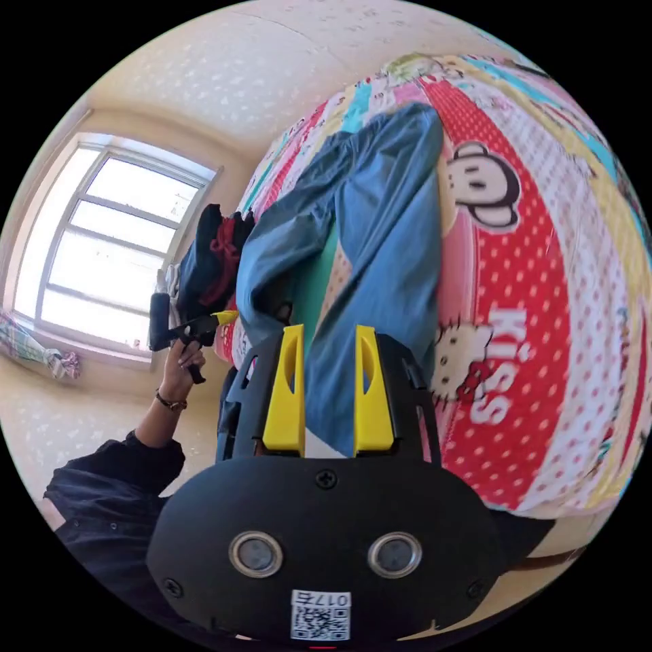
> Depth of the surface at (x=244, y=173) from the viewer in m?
Relative to the camera, the surface at (x=244, y=173) sits at a depth of 1.394m.
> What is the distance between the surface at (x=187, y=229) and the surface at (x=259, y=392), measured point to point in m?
The surface at (x=259, y=392) lies at a distance from the surface at (x=187, y=229) of about 1.903m.
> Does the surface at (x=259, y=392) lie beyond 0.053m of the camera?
yes
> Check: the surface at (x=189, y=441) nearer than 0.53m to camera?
no
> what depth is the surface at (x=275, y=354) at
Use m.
The range from the camera to the surface at (x=275, y=354) is 0.094m.
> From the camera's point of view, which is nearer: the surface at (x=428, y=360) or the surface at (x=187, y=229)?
Measured from the camera, the closer of the surface at (x=428, y=360) and the surface at (x=187, y=229) is the surface at (x=428, y=360).
